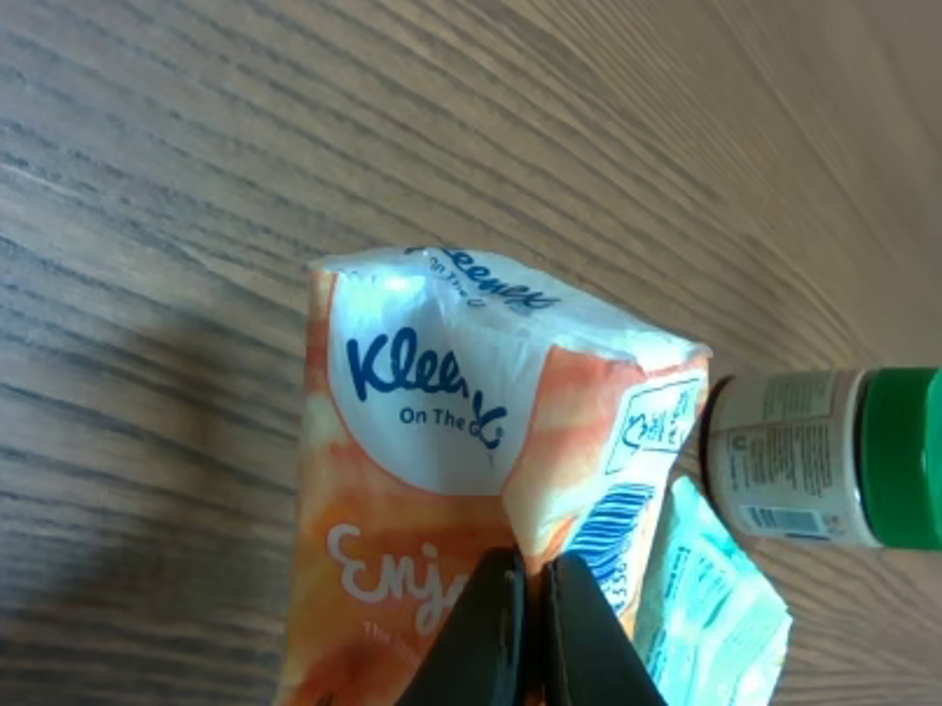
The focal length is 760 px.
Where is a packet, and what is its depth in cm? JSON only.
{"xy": [506, 400], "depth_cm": 9.2}
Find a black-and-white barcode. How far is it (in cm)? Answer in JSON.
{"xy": [800, 524], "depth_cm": 27.8}
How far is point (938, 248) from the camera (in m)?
0.640
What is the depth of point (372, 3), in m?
0.194
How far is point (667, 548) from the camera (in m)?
0.239
